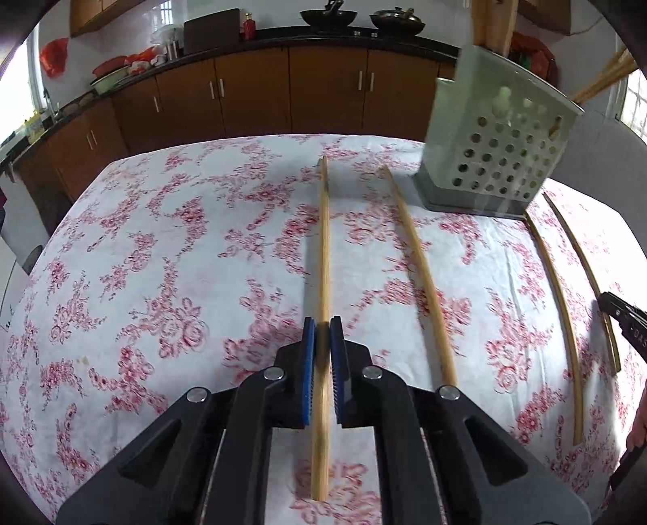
Going by depth from the camera, is the spot at (390, 274) the nearer one relative to the spot at (170, 89)? True or false?
Answer: true
Going by depth from the camera, is the spot at (158, 87) the nearer one relative to the spot at (326, 240)? True or false?
Answer: false
Going by depth from the camera, is the spot at (424, 339) the nearer one relative to the spot at (214, 63)? True or false?
Answer: true
